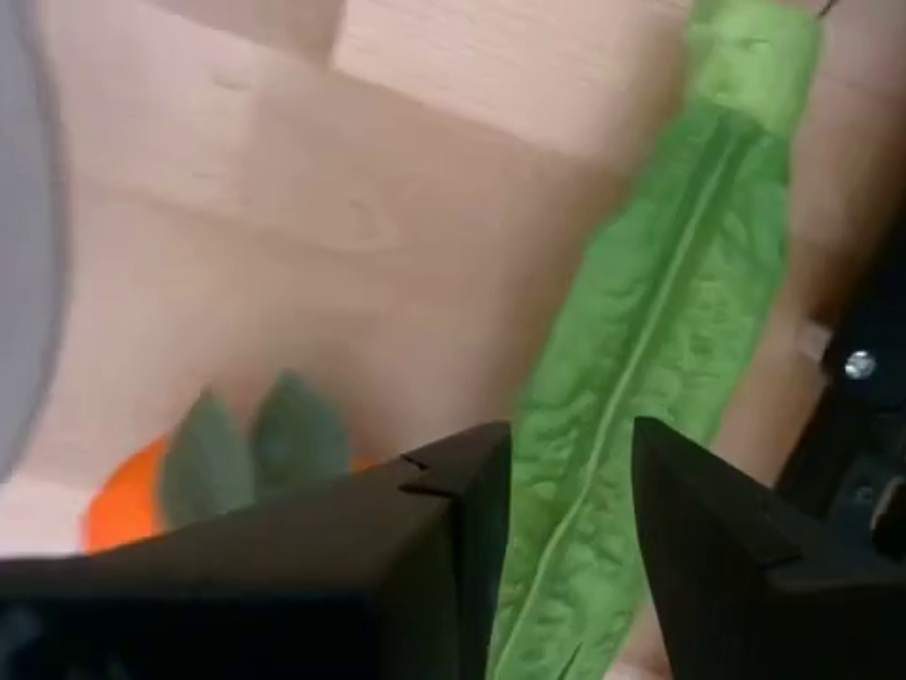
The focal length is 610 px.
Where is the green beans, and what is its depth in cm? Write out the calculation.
Location: (665, 359)
Edges: (561, 306), (735, 383)
Size in the image = sqrt((735 - 561)^2 + (383 - 306)^2) = 190 px
Physical size ≈ 5.1 cm
Distance from the camera = focal length * physical size / size in the image = 610 * 5.1 / 190 = 16.4 cm
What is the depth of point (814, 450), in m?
0.221
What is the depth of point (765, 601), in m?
0.061
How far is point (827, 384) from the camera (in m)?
0.223
